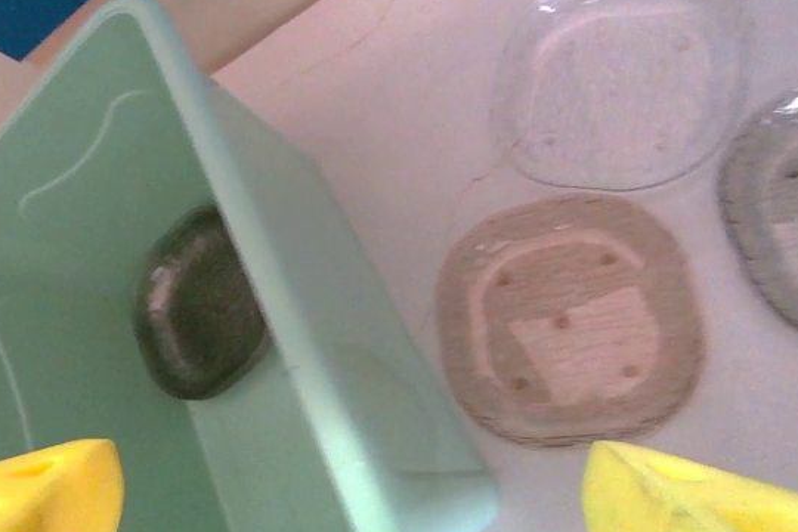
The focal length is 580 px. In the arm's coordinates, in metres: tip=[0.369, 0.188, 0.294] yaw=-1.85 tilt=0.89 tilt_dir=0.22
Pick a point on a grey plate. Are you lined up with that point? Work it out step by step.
Grey plate: at (783, 204)
Going straight down, the gripper lands at: (604, 442)
Gap right in the picture ~ 0.102 m
Gap up in the picture ~ 0.121 m
Picture right, in the arm's axes = (cos(yaw), sin(yaw)) = (cos(-1.85), sin(-1.85)) = (-0.276, -0.961)
Picture up, in the arm's axes = (-sin(yaw), cos(yaw)) = (0.961, -0.276)
Move = gap right * picture right + gap up * picture up = 0.102 * (-0.276, -0.961) + 0.121 * (0.961, -0.276) = (0.088, -0.131) m
Goal = tip + move = (0.369, 0.188) + (0.088, -0.131) = (0.457, 0.057) m
Distance to move = sqrt(0.088**2 + (-0.131)**2) = 0.158 m
Lined up (within 0.02 m)? 0.158 >= 0.02, so no
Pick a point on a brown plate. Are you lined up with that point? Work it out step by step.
Brown plate: at (569, 319)
Going straight down, the gripper lands at: (604, 442)
Gap right in the picture ~ -0.012 m
Gap up in the picture ~ 0.070 m
Picture right, in the arm's axes = (cos(yaw), sin(yaw)) = (cos(-1.85), sin(-1.85)) = (-0.276, -0.961)
Picture up, in the arm's axes = (-sin(yaw), cos(yaw)) = (0.961, -0.276)
Move = gap right * picture right + gap up * picture up = -0.012 * (-0.276, -0.961) + 0.070 * (0.961, -0.276) = (0.071, -0.008) m
Goal = tip + move = (0.369, 0.188) + (0.071, -0.008) = (0.440, 0.180) m
Distance to move = sqrt(0.071**2 + (-0.008)**2) = 0.071 m
Lined up (within 0.02 m)? 0.071 >= 0.02, so no
